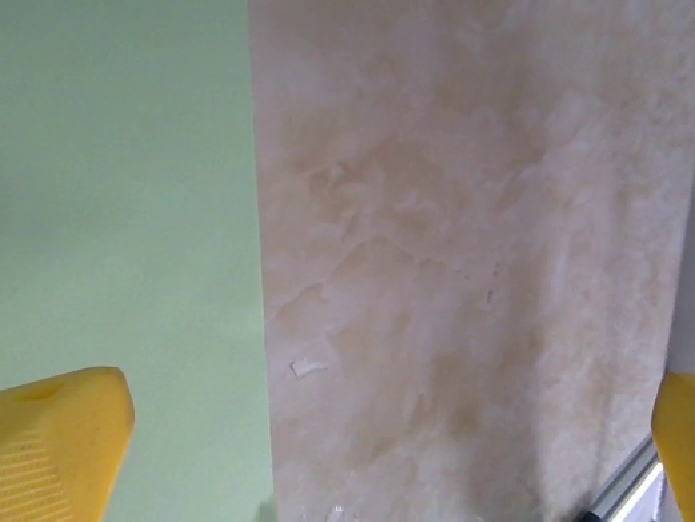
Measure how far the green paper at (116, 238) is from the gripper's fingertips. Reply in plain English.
Approximately 0.09 meters.
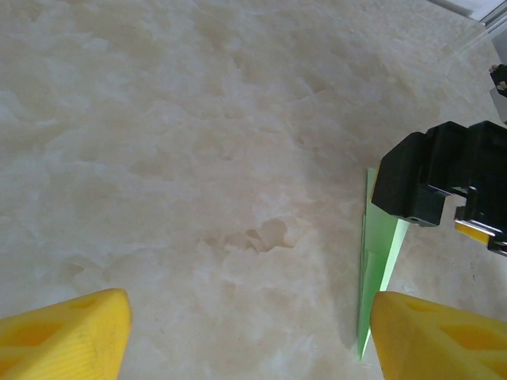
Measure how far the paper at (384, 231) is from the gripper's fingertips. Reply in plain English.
Approximately 0.26 meters.
